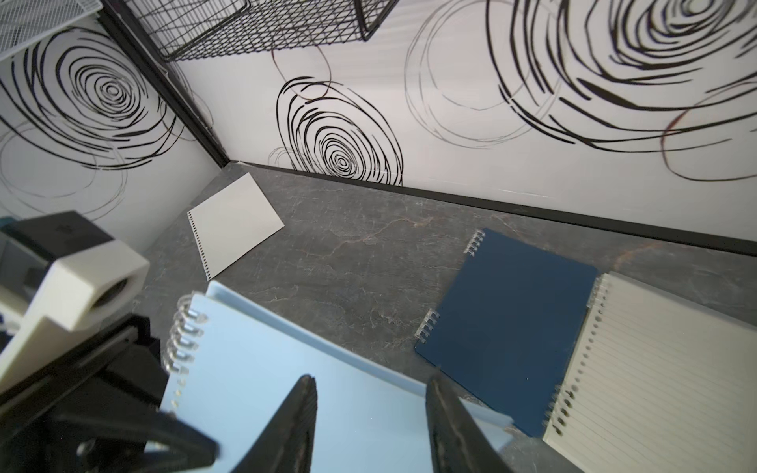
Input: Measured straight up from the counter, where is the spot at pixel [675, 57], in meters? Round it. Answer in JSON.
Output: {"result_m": 0.19}
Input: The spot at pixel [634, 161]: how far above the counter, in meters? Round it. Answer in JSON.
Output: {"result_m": 0.08}
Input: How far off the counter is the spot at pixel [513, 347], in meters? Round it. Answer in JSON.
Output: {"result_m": 0.00}
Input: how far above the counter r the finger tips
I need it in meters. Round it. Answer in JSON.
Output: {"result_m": 0.27}
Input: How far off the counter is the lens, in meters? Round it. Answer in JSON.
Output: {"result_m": 0.37}
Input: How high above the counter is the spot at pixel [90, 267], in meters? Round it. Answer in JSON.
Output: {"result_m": 0.30}
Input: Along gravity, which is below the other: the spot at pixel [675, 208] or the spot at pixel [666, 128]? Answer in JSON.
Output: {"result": "spot at pixel [675, 208]"}
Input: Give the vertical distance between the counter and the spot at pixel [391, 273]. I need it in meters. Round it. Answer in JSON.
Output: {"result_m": 0.00}
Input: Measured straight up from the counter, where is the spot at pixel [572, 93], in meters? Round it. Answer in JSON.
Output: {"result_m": 0.16}
